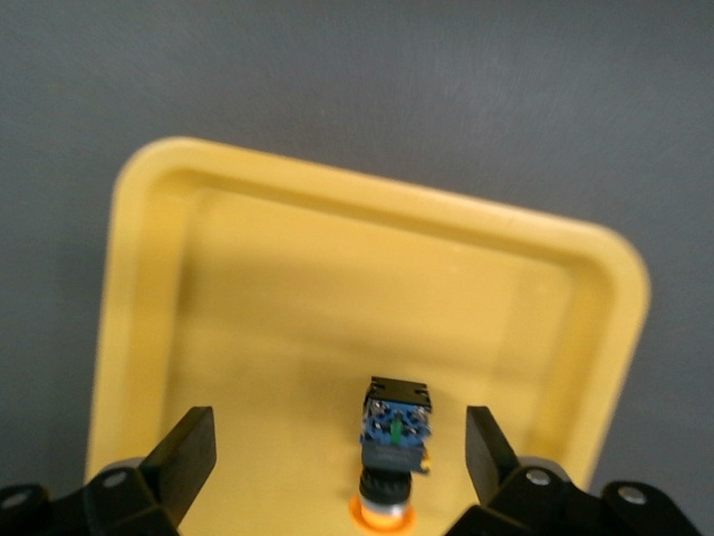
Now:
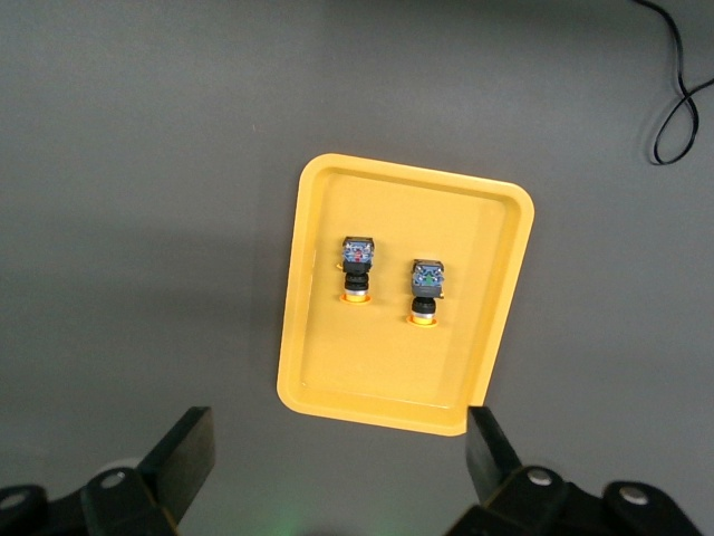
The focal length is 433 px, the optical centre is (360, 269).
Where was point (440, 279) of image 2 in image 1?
[421, 432]
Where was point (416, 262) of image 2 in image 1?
[372, 389]
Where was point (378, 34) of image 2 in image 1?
out of view
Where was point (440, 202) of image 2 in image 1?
[430, 261]
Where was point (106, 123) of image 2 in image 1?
out of view
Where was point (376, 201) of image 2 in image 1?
[295, 251]
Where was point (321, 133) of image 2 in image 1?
[187, 104]
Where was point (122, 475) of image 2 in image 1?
on the gripper
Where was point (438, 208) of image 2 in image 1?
[427, 273]
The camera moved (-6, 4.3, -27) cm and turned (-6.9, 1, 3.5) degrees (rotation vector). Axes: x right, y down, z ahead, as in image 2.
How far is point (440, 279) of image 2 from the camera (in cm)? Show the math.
Same point in image 1: (421, 432)
Lens distortion: small
With the camera's turn undone = (421, 432) rotated by (6.9, -1, -3.5) degrees = (419, 371)
Shift in y = 371 − 279 = 92 px
Pixels from centre = 371 − 269 = 102 px
Depth = (focal length × move down − pixels from centre × move ahead) ÷ shift = (433 × 4.3 − 102 × (-27)) ÷ 92 = (1861.9 − (-2754)) ÷ 92 = 4615.9 ÷ 92 = 50.2 cm
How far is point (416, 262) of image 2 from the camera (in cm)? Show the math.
Same point in image 1: (372, 389)
Lens distortion: small
With the camera's turn undone = (372, 389) rotated by (6.9, -1, -3.5) degrees = (370, 334)
Shift in y = 334 − 262 = 72 px
Pixels from centre = 334 − 269 = 65 px
Depth = (focal length × move down − pixels from centre × move ahead) ÷ shift = (433 × 4.3 − 65 × (-27)) ÷ 72 = (1861.9 − (-1755)) ÷ 72 = 3616.9 ÷ 72 = 50.2 cm
